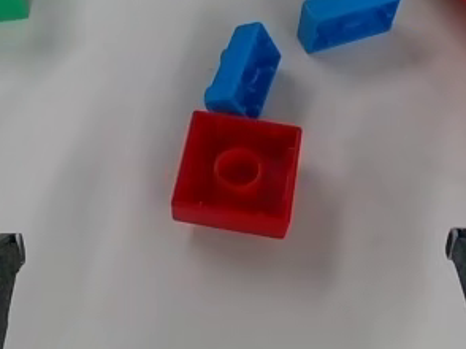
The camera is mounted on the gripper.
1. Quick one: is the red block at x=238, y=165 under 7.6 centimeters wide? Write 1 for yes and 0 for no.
1
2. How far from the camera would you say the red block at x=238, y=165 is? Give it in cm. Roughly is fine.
That's 17 centimeters.
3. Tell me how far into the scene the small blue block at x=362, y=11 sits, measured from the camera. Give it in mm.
201 millimeters.
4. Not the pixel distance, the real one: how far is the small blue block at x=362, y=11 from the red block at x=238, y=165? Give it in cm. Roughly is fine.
~7 centimeters
